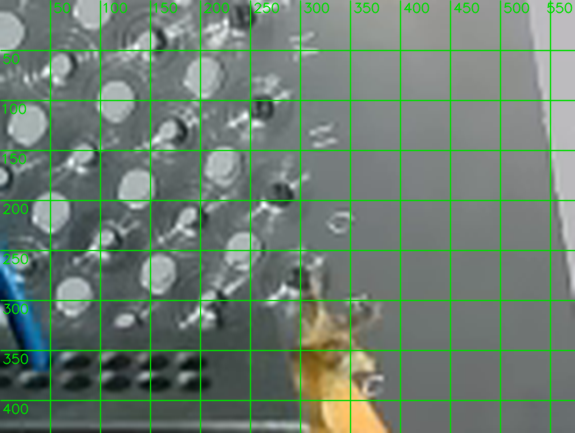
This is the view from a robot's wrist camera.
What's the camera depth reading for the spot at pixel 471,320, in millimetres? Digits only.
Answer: 292
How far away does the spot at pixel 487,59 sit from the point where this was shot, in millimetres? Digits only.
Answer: 283
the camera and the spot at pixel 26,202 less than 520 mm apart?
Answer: Yes
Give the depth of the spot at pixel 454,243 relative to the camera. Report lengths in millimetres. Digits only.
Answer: 288
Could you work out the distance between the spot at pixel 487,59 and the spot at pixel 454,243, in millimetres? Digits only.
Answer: 41
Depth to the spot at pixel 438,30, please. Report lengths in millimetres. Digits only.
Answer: 279
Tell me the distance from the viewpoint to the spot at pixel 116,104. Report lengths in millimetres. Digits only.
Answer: 263
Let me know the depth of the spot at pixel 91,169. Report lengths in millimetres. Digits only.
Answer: 265
